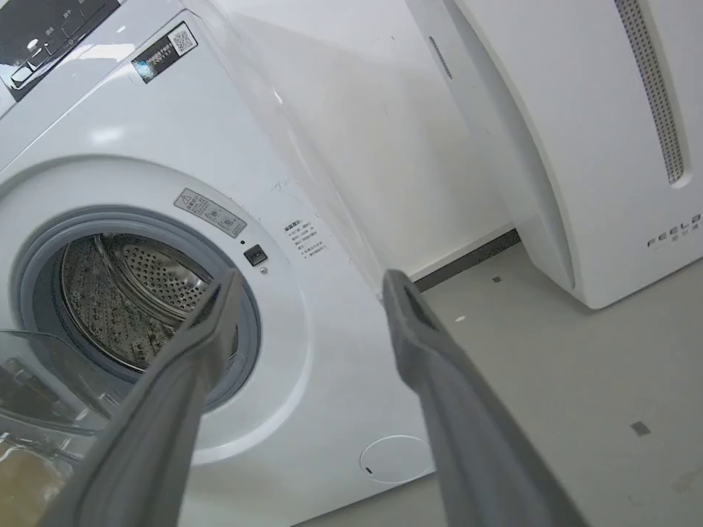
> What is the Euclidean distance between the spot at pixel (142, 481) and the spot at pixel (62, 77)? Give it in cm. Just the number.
44.1
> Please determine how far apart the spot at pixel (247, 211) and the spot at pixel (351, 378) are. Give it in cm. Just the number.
26.7
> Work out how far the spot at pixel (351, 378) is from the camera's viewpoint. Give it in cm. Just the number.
49.7
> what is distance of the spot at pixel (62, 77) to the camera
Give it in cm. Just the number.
32.6
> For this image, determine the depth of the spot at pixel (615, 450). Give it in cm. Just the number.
52.9
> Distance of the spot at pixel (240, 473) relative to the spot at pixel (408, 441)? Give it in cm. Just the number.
27.3
